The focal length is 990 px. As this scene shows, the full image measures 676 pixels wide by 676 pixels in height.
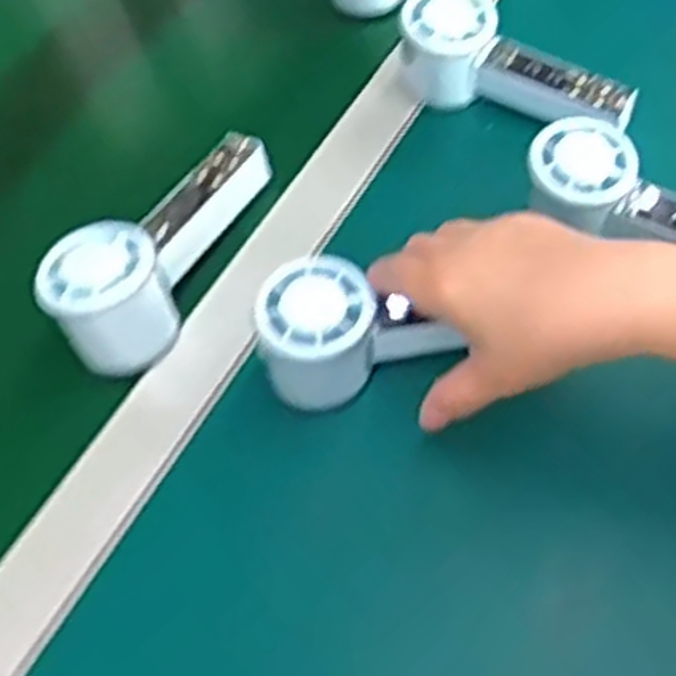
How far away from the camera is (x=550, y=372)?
0.432 m

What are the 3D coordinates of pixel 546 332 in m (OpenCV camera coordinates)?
(0.090, -0.002, 0.421)

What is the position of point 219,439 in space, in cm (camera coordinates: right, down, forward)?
(-6.3, 5.4, 58.5)

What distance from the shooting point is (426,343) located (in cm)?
50.6

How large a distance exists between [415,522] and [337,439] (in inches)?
2.55

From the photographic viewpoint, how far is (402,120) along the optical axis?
631 millimetres

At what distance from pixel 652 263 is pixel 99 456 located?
0.313 meters

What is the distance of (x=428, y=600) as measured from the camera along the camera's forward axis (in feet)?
1.912

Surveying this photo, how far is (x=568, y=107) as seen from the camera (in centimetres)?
57.0

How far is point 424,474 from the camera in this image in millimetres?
574

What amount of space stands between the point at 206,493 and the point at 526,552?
0.182 m

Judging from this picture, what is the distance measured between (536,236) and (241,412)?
0.224 m

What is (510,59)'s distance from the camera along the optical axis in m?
0.588

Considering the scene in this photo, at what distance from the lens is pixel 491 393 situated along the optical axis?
45.1 cm

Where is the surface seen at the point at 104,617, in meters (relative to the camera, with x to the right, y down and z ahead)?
(-0.118, 0.144, 0.570)

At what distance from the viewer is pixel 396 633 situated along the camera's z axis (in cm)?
58.6

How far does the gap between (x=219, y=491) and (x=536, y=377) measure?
22.3 cm
